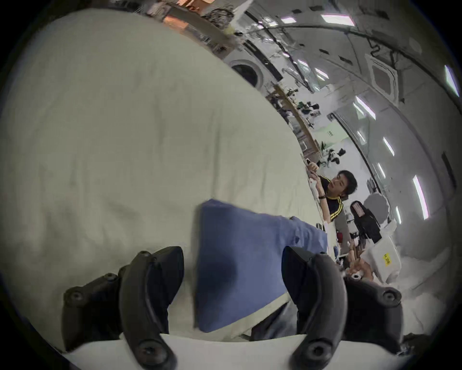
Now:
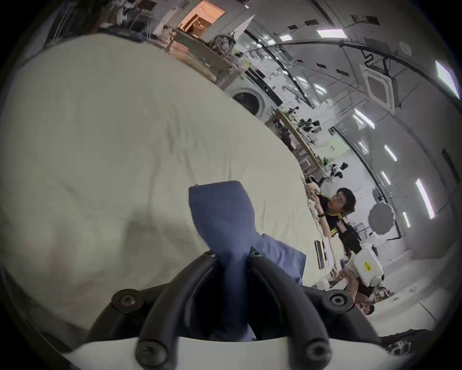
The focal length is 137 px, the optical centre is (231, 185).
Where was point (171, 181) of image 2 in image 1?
[125, 117]
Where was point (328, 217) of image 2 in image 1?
[328, 200]
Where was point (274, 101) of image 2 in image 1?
[274, 74]
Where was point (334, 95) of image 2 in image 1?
[335, 82]
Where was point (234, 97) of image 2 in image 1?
[233, 67]
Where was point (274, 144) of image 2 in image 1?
[273, 115]
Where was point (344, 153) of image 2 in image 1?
[342, 140]
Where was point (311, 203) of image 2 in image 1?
[313, 182]
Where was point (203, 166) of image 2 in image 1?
[180, 108]
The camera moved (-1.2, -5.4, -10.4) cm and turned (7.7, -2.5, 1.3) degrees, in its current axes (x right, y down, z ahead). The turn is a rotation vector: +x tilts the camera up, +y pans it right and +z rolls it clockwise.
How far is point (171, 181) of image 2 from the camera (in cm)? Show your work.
Same point in image 1: (125, 117)
Lens distortion: too large to triangulate
Depth ≈ 23.8 cm
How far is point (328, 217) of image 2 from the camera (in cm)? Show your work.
Same point in image 1: (328, 200)
Lens distortion: too large to triangulate
Depth ≈ 103.8 cm
